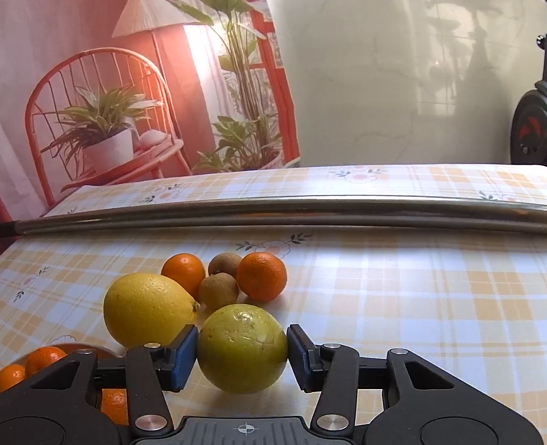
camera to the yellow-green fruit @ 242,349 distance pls 10.9 centimetres
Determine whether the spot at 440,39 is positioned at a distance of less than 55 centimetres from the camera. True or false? False
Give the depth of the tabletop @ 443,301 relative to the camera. 18.6 centimetres
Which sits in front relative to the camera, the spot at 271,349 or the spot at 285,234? The spot at 271,349
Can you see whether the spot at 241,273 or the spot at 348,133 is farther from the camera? The spot at 348,133
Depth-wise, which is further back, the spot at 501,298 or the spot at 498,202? The spot at 498,202
